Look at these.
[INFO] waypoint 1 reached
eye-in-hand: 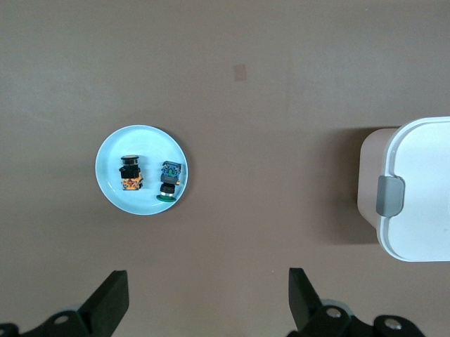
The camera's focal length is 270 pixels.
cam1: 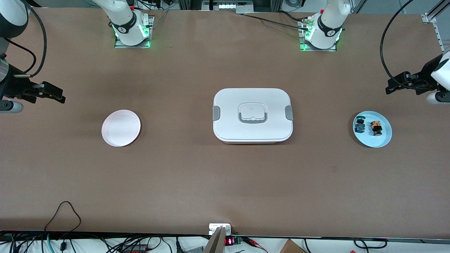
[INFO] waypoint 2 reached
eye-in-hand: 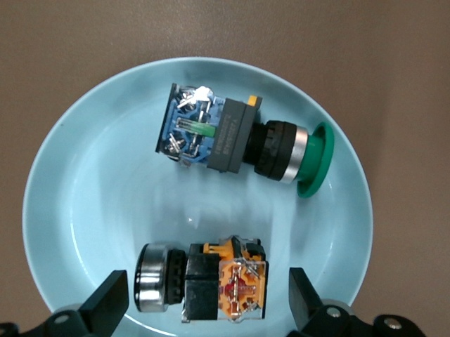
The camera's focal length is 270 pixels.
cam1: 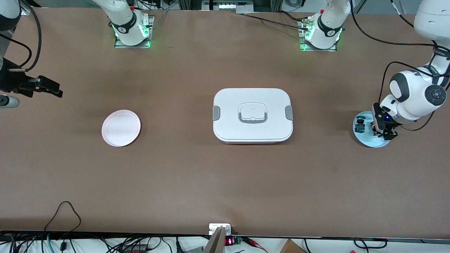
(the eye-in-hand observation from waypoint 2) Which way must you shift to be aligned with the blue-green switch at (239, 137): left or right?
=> Right
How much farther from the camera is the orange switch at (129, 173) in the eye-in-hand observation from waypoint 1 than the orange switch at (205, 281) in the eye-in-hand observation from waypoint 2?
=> 39.7 centimeters
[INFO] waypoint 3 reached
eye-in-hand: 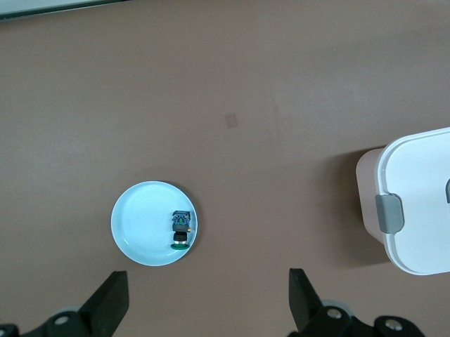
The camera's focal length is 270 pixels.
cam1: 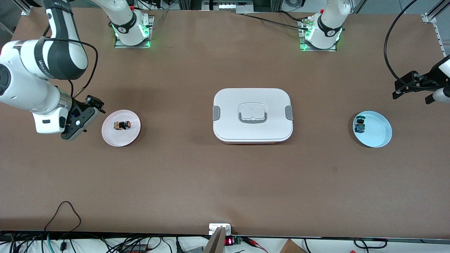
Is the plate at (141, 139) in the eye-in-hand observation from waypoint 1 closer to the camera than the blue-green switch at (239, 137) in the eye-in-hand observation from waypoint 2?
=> No
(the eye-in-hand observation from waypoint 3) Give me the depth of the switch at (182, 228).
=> 56.7 centimeters
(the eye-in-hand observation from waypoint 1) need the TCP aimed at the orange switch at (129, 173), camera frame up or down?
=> Up
